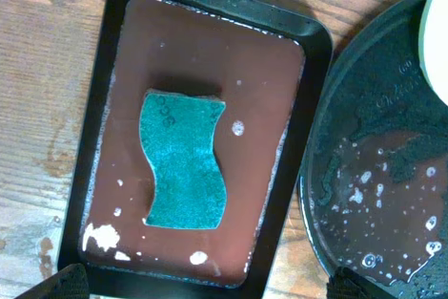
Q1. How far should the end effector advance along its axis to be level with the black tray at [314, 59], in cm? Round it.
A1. Close to 24 cm.

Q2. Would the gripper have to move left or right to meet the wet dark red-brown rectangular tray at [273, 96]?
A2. Right for the wet dark red-brown rectangular tray at [273, 96].

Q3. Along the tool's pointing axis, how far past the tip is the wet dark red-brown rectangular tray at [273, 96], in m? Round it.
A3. About 0.23 m, forward only.

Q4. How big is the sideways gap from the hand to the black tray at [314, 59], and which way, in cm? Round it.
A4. I'd say 10 cm right.

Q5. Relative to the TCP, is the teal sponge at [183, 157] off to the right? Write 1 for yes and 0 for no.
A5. 0

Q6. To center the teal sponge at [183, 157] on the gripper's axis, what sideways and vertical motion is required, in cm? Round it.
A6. Aligning the claw with the teal sponge at [183, 157] in the gripper's own frame takes 2 cm left and 3 cm down.

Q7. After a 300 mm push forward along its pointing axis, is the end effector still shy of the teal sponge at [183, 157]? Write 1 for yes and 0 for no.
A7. 0

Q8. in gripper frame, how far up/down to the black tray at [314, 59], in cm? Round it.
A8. In the gripper's own frame, the vertical correction needed to align with the black tray at [314, 59] is 4 cm up.

